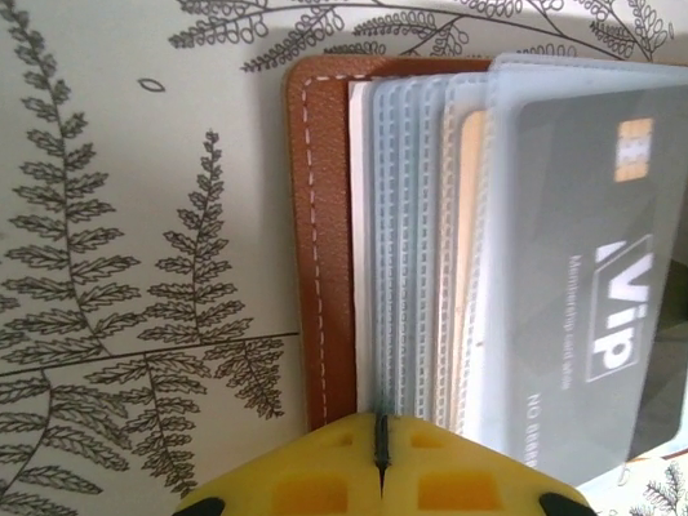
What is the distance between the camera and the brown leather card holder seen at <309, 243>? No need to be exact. 0.08 m
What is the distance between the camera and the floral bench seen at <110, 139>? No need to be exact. 0.07 m
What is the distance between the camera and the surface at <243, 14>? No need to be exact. 0.07 m
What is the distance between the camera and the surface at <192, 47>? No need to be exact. 0.07 m
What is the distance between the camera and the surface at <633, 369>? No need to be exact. 0.11 m
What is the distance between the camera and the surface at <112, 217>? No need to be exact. 0.07 m
